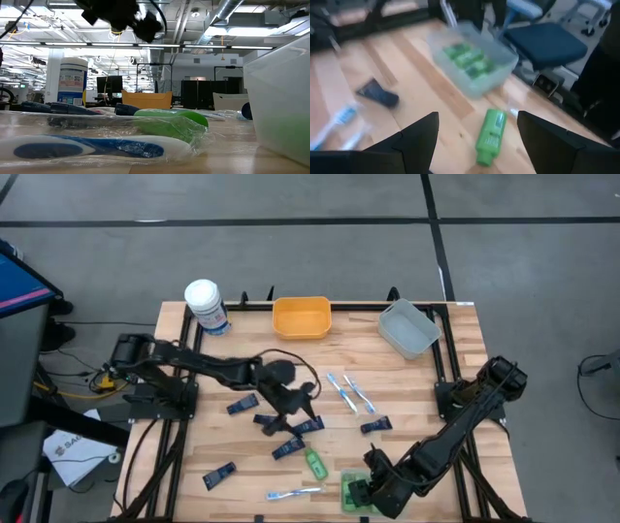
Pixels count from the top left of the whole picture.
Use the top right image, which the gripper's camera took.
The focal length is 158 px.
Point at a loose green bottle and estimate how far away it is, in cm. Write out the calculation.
Pixel: (490, 136)
Edge pixels: (478, 135), (501, 140)
Size in pixels = sqrt((501 - 478)**2 + (140 - 135)**2) = 24 px
True size ~ 3.7 cm
Depth = focal length * true size / size in pixels = 158 * 3.7 / 24 = 24.4 cm
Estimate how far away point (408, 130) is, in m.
0.075
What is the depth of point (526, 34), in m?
1.053
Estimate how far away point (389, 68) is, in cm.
37.2
